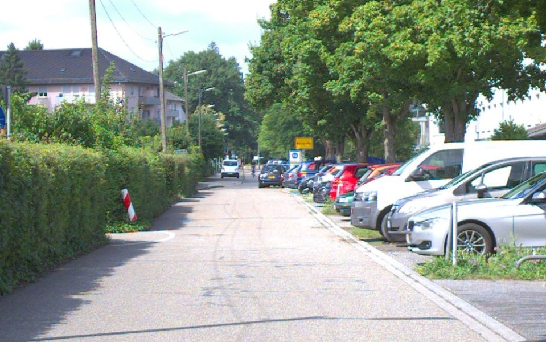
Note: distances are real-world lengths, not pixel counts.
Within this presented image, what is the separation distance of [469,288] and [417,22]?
1768 cm

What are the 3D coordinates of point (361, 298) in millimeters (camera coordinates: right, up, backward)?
(960, -1379, -21279)

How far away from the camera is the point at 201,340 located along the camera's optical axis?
15850 millimetres

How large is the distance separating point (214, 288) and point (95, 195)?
26.7 ft

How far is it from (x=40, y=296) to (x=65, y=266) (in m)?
5.89

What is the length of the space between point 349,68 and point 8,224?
117ft

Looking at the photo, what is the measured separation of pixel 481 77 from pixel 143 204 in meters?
8.66

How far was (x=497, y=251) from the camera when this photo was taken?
2744 centimetres

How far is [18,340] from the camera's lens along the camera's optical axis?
15821 mm

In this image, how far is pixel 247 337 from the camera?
52.8ft

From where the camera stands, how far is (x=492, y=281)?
2424cm

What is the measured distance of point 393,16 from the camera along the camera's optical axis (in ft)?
125

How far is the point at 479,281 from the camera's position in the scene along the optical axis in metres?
24.3

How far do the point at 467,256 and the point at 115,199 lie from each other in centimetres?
1152

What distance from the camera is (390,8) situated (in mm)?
38256

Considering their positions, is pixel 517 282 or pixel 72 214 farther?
pixel 72 214

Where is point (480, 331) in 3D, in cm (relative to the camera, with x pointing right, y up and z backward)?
(180, -138, -1696)

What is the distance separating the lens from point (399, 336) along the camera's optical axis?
54.6ft

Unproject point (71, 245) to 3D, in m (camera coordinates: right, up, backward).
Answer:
(-2.86, -1.04, -27.59)
